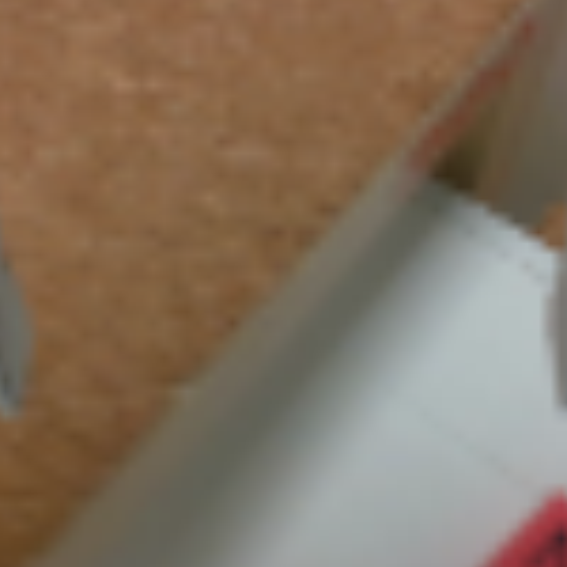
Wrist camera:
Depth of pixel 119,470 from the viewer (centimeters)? 29.1 cm
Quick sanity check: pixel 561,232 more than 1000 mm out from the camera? No
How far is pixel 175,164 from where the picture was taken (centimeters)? 32.8 cm
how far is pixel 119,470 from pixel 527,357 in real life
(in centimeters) 19.0 cm
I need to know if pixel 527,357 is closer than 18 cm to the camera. No
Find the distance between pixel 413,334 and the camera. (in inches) 17.1 in
